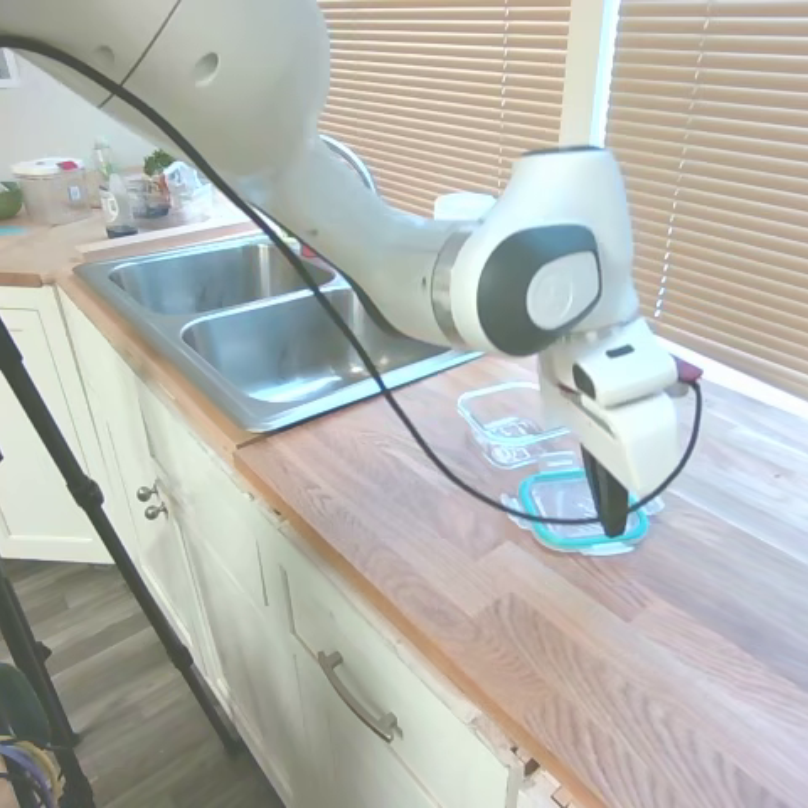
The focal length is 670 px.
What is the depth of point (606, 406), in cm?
49.6
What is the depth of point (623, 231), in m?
0.489
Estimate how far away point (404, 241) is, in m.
0.498
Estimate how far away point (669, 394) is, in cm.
49.5
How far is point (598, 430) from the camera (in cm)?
54.9
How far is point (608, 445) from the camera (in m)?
0.537
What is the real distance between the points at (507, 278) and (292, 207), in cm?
14.7
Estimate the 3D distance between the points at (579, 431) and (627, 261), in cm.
16.4
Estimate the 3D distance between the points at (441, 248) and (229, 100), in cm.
19.4
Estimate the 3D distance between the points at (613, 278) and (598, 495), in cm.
22.1
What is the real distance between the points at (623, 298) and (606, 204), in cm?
7.4
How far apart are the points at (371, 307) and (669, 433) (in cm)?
24.6
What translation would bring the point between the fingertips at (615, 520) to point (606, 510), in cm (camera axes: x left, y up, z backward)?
1.4, 1.3, 2.2
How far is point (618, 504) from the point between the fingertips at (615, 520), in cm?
3.0
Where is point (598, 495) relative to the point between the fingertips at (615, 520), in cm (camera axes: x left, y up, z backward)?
1.9, 2.6, 1.2
